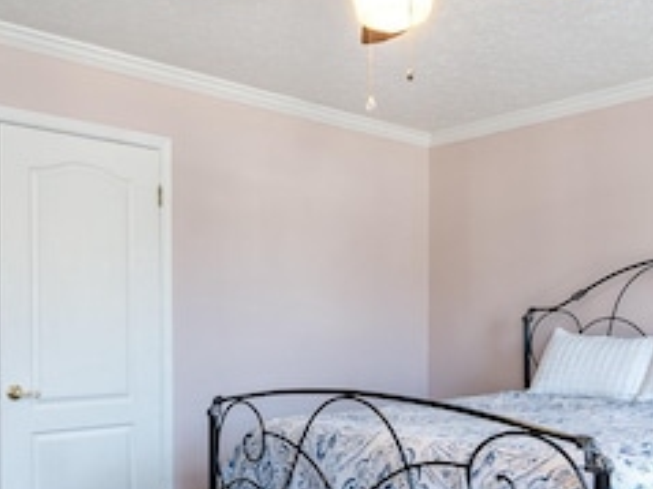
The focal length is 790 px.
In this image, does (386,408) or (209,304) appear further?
(209,304)

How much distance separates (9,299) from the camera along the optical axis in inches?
129

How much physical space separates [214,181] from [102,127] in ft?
2.09

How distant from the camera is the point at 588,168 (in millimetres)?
4267

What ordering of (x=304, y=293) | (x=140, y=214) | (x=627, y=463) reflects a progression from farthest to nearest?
(x=304, y=293) > (x=140, y=214) > (x=627, y=463)

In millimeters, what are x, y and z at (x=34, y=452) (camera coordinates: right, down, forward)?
(-1245, 890, 3274)

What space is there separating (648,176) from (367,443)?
2405mm

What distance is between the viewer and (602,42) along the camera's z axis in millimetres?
3523

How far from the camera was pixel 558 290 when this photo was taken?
14.2 ft

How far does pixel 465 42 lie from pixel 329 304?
165 cm

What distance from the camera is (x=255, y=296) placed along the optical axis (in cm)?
415

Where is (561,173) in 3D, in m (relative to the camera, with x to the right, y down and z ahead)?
(1.27, -0.36, 4.39)

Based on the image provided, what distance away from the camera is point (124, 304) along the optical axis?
3628mm

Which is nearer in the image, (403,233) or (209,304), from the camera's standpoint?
(209,304)

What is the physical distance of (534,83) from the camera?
406 cm

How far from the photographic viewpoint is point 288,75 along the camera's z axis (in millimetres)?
3967

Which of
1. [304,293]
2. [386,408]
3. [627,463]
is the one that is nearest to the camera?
[627,463]

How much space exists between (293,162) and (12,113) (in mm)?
1537

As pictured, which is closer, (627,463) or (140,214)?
(627,463)

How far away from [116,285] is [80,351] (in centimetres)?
34

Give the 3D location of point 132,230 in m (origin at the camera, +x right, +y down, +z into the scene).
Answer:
(-0.90, -0.05, 3.68)

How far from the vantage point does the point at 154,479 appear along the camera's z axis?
11.9 ft

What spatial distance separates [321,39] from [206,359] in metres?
1.60
